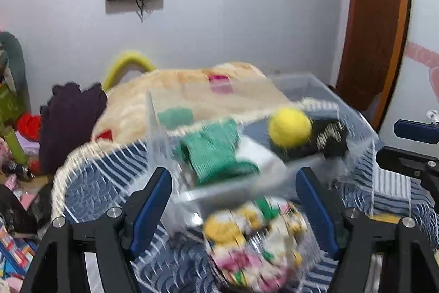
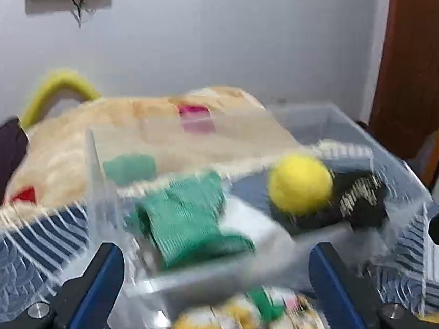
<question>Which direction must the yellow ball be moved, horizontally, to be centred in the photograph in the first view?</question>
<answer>Left</answer>
